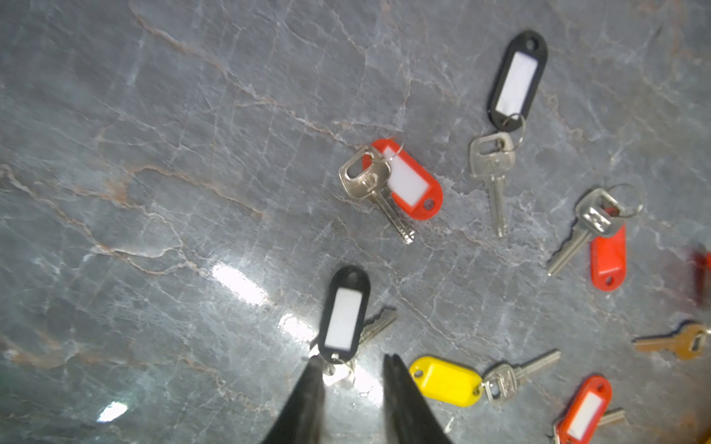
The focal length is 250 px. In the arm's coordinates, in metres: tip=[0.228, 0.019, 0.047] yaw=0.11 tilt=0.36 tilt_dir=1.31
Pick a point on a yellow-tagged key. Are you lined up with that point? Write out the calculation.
Yellow-tagged key: at (448, 383)
Going straight down, the gripper lands at: (343, 311)
Gap right in the picture ≈ 0.062 m
Gap up in the picture ≈ -0.046 m
Picture right, in the arm's axes = (cos(yaw), sin(yaw)) = (cos(0.11), sin(0.11)) = (0.994, 0.110)
Picture up, in the arm's axes = (-sin(yaw), cos(yaw)) = (-0.110, 0.994)
Move = gap right · picture right + gap up · picture up = 0.062 · (0.994, 0.110) + (-0.046) · (-0.110, 0.994) = (0.067, -0.039) m
Goal = tip + move = (0.228, 0.019) + (0.067, -0.039) = (0.295, -0.020) m
Distance to move = √(0.067² + (-0.039)²) = 0.078 m
Lined up (within 0.02 m)? 0.078 ≥ 0.02, so no
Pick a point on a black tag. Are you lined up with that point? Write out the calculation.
Black tag: at (527, 43)
Going straight down, the gripper lands at: (343, 311)
Gap right in the picture ≈ 0.098 m
Gap up in the picture ≈ 0.132 m
Picture right, in the arm's axes = (cos(yaw), sin(yaw)) = (cos(0.11), sin(0.11)) = (0.994, 0.110)
Picture up, in the arm's axes = (-sin(yaw), cos(yaw)) = (-0.110, 0.994)
Move = gap right · picture right + gap up · picture up = 0.098 · (0.994, 0.110) + 0.132 · (-0.110, 0.994) = (0.083, 0.142) m
Goal = tip + move = (0.228, 0.019) + (0.083, 0.142) = (0.311, 0.161) m
Distance to move = √(0.083² + 0.142²) = 0.164 m
Lined up (within 0.02 m)? 0.164 ≥ 0.02, so no
